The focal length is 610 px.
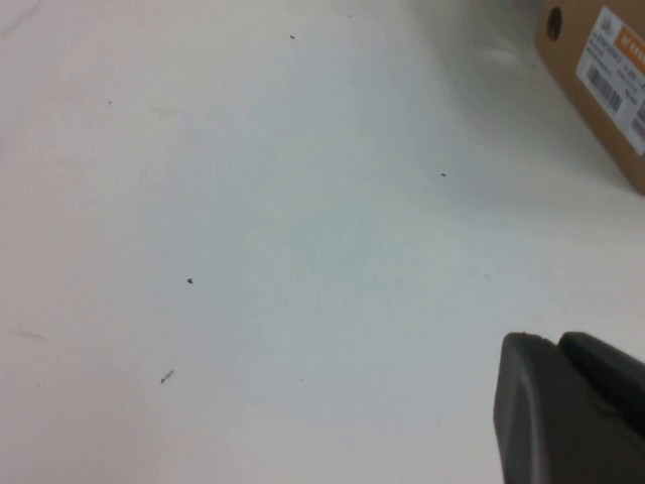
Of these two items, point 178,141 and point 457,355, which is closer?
point 457,355

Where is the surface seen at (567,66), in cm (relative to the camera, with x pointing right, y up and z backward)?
(18.4, 14.0, -45.5)

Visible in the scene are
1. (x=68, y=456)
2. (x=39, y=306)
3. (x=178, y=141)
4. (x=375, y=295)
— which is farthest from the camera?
(x=178, y=141)

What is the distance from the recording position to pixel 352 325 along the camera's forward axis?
0.269 m

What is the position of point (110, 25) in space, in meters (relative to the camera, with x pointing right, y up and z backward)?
(-0.147, 0.163, -0.436)

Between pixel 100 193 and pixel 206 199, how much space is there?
0.170 ft

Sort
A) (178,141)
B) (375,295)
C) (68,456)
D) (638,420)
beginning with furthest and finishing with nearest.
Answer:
(178,141), (375,295), (68,456), (638,420)

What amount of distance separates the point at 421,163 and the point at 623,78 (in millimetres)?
144

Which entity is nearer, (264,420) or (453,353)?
(264,420)

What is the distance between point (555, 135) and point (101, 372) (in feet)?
1.066

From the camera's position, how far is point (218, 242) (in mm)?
295

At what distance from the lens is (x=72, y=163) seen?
321 mm

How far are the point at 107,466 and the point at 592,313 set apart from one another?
224 mm

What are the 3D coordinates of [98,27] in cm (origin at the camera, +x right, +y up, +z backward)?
(-15.4, 15.9, -43.1)

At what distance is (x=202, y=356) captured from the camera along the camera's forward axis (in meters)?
0.246

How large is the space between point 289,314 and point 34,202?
5.41 inches

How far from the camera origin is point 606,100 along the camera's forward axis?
40.6cm

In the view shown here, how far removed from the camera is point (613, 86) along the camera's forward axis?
39.9 centimetres

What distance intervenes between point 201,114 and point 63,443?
8.63 inches

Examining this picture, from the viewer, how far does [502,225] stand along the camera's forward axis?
335 millimetres

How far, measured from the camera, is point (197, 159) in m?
0.339

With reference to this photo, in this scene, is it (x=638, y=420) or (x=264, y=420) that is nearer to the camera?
(x=638, y=420)

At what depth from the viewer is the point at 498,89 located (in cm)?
45.0
